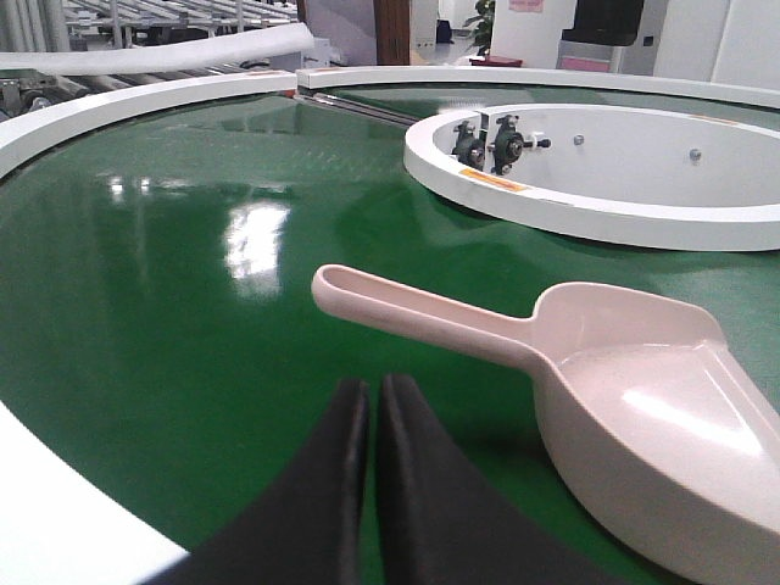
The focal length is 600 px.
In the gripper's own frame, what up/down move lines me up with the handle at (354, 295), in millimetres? Down 53mm.
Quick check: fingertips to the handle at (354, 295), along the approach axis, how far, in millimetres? 172mm.
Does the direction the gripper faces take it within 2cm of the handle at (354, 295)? Nope.
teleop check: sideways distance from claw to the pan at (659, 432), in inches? Right 6.6in.
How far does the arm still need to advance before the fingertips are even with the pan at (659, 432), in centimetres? 18.6cm.
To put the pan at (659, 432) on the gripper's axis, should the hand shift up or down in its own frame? Down.
